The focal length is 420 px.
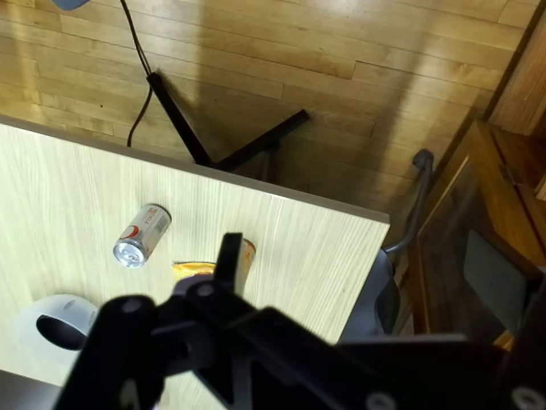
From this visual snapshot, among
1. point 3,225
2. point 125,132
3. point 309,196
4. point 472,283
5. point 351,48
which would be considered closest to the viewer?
point 472,283

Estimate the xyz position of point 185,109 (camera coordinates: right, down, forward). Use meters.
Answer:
(-0.277, -0.302, 1.316)

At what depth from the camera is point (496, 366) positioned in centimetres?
8.9

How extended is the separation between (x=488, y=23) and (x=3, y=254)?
1238 millimetres

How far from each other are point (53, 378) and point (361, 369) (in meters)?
1.408

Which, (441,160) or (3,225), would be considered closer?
(3,225)

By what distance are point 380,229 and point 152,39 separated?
914mm

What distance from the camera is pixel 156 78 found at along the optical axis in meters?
1.216

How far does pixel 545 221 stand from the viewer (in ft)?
2.655

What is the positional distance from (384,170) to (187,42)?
0.699m

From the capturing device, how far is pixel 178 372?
118mm

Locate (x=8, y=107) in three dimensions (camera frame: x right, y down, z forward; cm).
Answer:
(-88.1, -32.4, 139.9)

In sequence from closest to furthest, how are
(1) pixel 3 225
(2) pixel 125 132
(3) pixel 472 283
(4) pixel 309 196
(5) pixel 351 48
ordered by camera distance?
(3) pixel 472 283 → (4) pixel 309 196 → (1) pixel 3 225 → (5) pixel 351 48 → (2) pixel 125 132

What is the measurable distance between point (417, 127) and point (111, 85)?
921mm

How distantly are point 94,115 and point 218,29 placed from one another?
506mm

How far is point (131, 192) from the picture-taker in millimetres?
703

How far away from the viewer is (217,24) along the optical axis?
114.7cm

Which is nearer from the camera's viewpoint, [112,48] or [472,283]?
[472,283]

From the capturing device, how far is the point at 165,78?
1.270 meters

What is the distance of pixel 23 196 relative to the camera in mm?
766

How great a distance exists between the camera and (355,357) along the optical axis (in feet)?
0.286

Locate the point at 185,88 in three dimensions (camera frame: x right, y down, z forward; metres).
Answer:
(-0.268, -0.355, 1.274)

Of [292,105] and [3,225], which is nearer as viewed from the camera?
[3,225]
